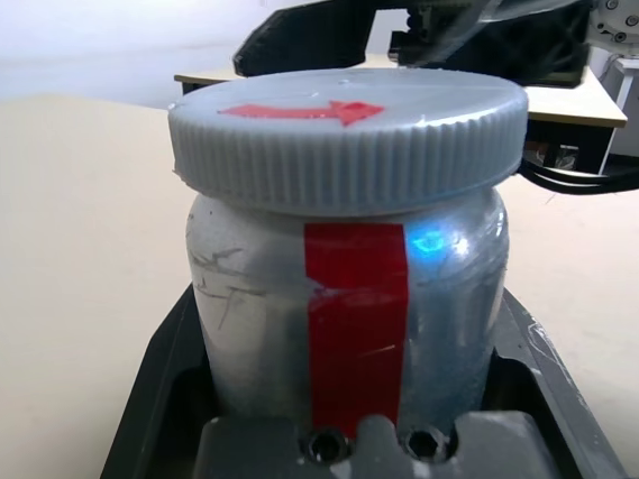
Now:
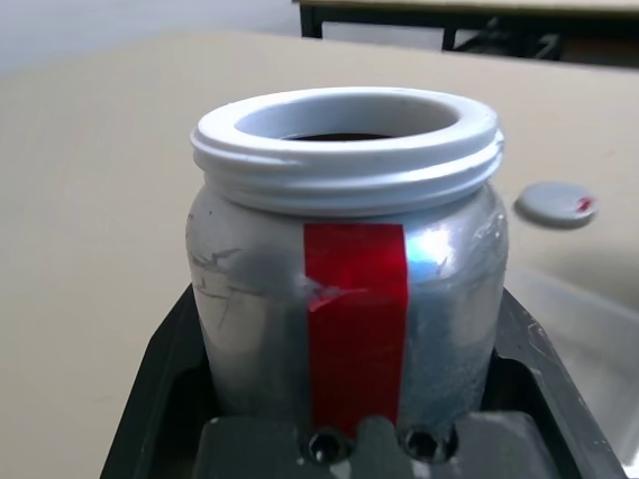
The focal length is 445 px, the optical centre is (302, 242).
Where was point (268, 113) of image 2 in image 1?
moved
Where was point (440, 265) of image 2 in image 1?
moved
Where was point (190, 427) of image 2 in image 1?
on the gripper
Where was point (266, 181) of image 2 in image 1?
moved
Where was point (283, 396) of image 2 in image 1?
on the gripper
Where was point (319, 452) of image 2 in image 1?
on the gripper
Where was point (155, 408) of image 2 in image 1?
on the gripper
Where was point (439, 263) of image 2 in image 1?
moved
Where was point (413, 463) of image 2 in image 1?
on the gripper
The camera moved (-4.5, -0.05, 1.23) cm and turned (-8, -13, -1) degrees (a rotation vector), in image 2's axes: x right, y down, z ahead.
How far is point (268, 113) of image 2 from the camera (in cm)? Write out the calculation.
Same point in image 1: it moved, so can't triangulate
Estimated depth ≈ 8.7 cm
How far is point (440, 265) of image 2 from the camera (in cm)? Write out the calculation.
Same point in image 1: it moved, so can't triangulate
Estimated depth ≈ 6.4 cm
